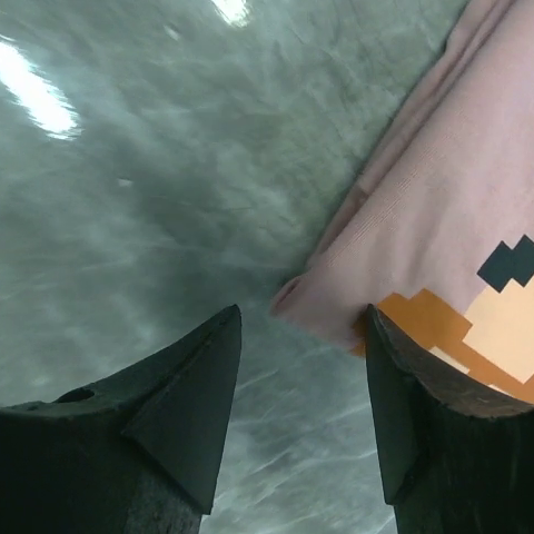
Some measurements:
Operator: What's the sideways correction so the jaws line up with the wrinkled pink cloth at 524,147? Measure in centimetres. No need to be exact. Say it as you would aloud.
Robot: right: seven centimetres
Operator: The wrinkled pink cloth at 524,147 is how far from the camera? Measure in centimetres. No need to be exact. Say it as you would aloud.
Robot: fourteen centimetres
